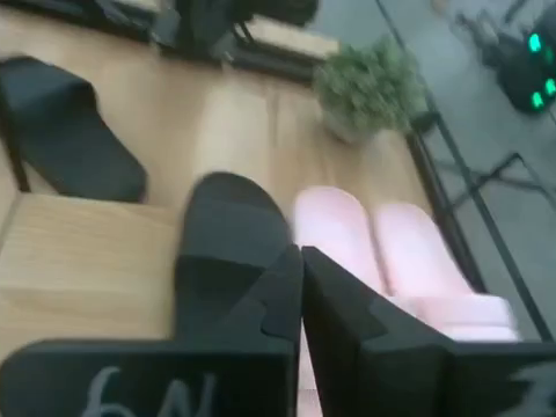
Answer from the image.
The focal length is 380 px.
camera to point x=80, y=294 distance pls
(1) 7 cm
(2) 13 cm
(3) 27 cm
3
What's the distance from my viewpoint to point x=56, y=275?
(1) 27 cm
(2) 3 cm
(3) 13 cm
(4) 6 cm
1
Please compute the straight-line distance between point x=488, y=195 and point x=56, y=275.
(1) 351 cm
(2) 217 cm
2
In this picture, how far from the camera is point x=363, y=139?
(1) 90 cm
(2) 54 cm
2
